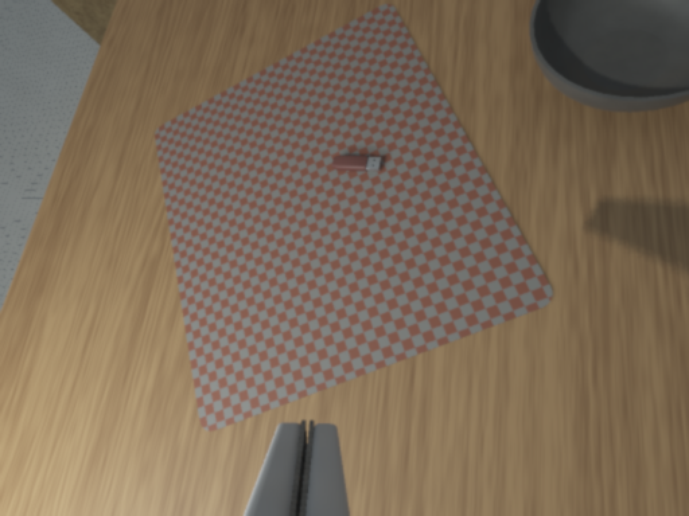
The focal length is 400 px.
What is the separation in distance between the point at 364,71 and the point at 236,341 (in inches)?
11.46

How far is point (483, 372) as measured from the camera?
292mm

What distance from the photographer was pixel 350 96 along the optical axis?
404 millimetres

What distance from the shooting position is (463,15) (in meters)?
0.393

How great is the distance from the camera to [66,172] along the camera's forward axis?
1.663 feet

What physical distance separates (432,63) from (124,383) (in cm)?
42.4

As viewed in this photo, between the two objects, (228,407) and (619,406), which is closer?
(619,406)

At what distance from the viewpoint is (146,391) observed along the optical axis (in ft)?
1.229

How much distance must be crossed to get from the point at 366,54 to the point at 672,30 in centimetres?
25.6

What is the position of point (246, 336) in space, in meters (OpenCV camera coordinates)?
(-0.086, 0.070, 0.358)

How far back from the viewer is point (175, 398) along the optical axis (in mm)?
363

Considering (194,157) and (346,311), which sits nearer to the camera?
(346,311)

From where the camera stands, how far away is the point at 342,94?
407 millimetres

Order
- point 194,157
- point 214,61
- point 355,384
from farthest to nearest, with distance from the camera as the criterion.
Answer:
point 214,61
point 194,157
point 355,384

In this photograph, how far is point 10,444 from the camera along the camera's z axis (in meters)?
0.405

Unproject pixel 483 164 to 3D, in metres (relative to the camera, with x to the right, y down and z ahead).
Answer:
(0.117, -0.079, 0.340)
